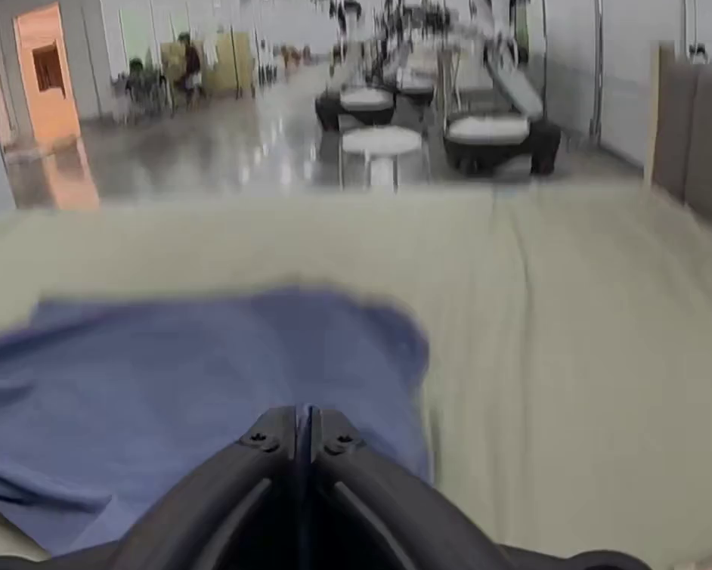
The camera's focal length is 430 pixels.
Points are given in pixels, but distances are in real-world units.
Euclidean the point at x=261, y=20–the point at x=257, y=5 - 0.31 metres
depth of the point at x=261, y=20 - 6.84 metres
the point at x=614, y=97 camera distance - 2.63 metres
